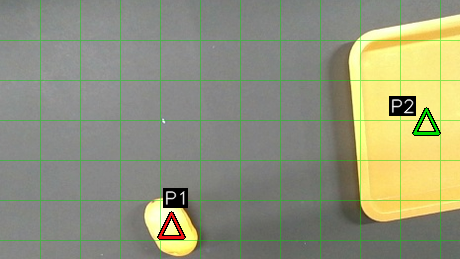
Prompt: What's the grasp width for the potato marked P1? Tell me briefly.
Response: Side to side, the width of the potato marked P1 is about 6.2 cm.

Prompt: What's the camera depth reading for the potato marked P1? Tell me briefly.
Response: The estimated depth of the potato marked P1 from the camera is 52.1 cm.

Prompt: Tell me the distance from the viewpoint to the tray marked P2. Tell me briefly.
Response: The tray marked P2 has a depth from the camera of 53.6 cm.

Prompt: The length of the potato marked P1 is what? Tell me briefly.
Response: At its longest, the potato marked P1 measures roughly 9.1 cm.

